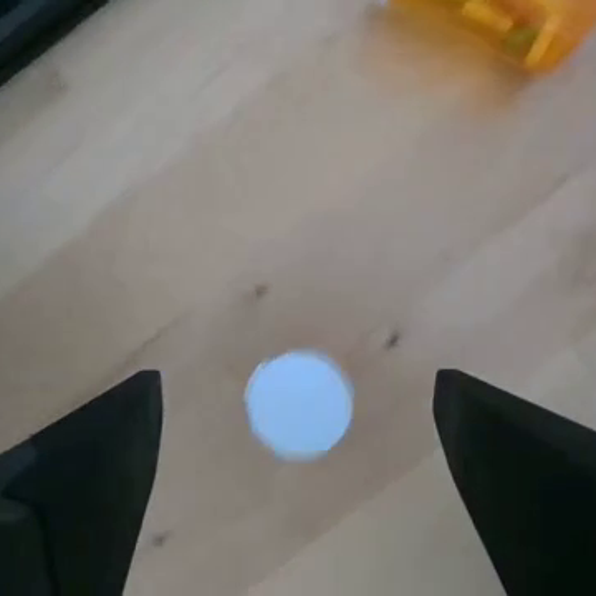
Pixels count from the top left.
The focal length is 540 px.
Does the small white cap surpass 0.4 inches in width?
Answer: Yes.
